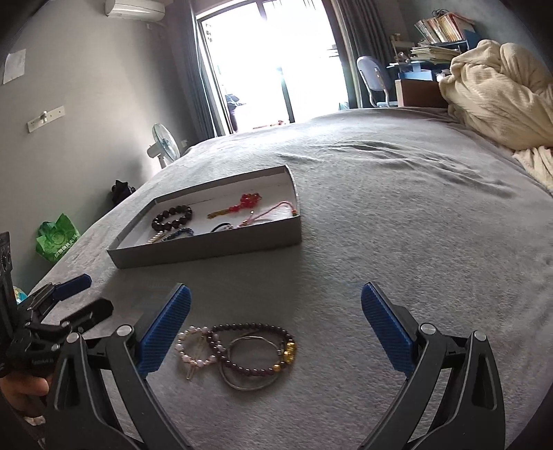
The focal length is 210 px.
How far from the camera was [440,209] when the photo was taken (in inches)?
8.99

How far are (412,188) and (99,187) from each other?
1.842m

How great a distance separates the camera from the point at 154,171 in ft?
5.939

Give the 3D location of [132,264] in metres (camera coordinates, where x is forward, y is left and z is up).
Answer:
(0.261, 0.208, -0.055)

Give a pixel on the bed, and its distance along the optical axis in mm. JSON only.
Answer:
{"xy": [397, 215], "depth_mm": 239}

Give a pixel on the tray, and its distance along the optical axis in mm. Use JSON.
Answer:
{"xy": [207, 250], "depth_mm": 247}

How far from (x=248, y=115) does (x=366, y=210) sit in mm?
3032

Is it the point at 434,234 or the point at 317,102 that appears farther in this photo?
the point at 317,102

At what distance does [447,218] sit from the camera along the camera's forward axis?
210mm

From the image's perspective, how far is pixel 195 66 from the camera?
74.67 inches

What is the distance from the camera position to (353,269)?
19.0 cm

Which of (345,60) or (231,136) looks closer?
(231,136)

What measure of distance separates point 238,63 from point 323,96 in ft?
4.122

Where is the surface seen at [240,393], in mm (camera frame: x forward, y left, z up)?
(116, 24, -118)

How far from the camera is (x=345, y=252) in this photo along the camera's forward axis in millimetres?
211

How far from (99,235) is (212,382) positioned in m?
0.500

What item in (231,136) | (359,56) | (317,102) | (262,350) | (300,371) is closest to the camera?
(300,371)

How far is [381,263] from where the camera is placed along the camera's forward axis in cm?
18.6

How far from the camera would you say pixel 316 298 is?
0.572 feet
